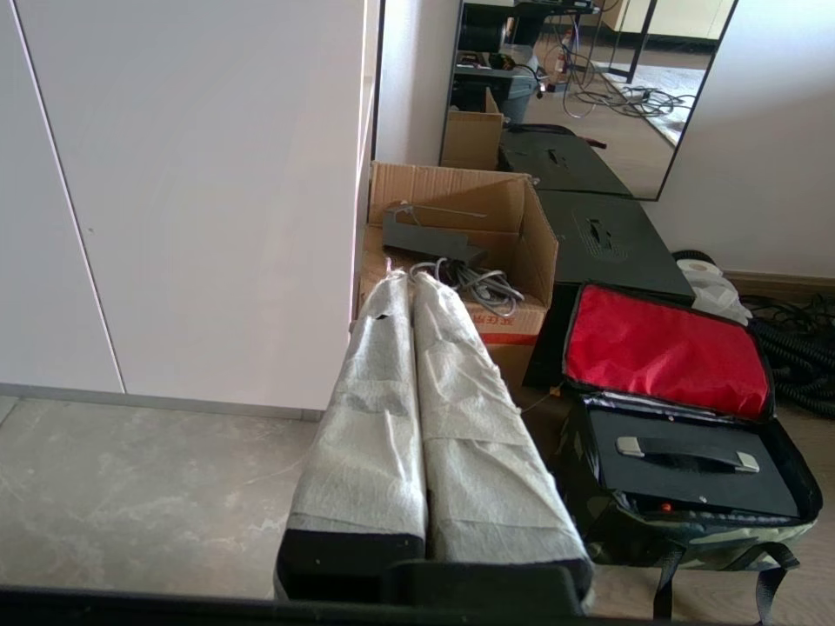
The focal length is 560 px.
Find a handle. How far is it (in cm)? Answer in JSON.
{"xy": [646, 449], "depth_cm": 80.2}
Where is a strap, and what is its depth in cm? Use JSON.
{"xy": [662, 601], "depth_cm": 72.7}
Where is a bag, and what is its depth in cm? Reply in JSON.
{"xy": [689, 488], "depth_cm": 75.8}
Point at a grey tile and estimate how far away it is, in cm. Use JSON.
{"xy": [113, 496], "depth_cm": 86.8}
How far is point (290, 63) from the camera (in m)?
0.563
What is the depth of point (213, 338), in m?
0.809
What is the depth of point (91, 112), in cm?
61.3
